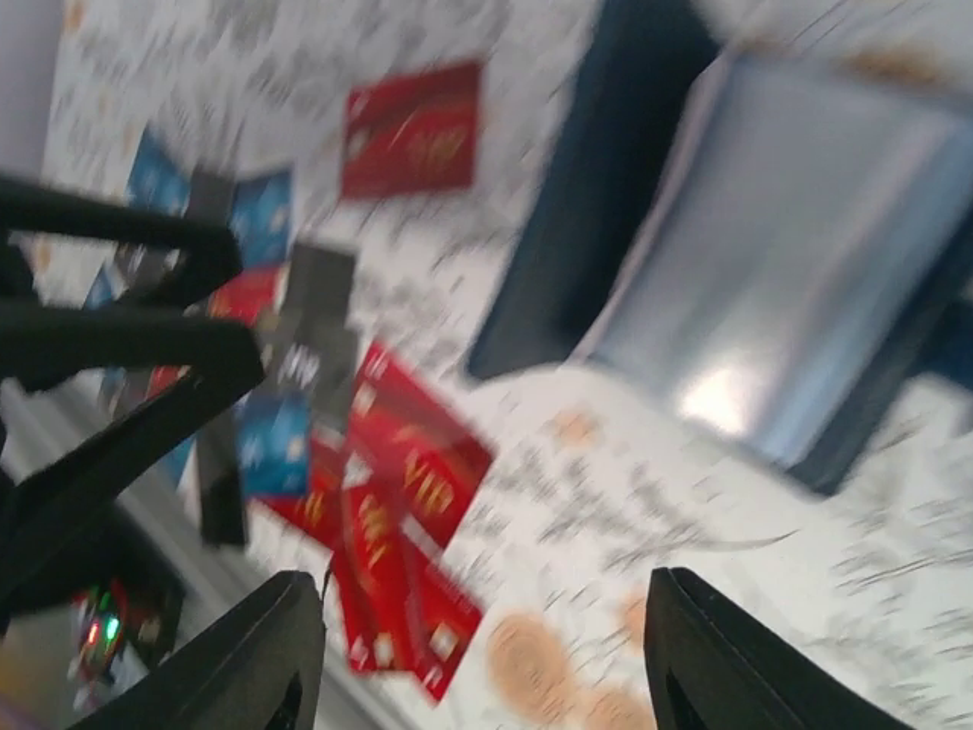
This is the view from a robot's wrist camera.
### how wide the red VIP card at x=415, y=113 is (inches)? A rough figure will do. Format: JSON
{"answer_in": 2}

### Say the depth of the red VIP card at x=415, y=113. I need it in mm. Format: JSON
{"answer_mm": 280}

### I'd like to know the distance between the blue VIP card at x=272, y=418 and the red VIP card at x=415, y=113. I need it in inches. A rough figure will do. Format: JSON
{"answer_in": 7}

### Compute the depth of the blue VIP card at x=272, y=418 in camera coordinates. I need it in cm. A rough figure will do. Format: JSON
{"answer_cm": 34}

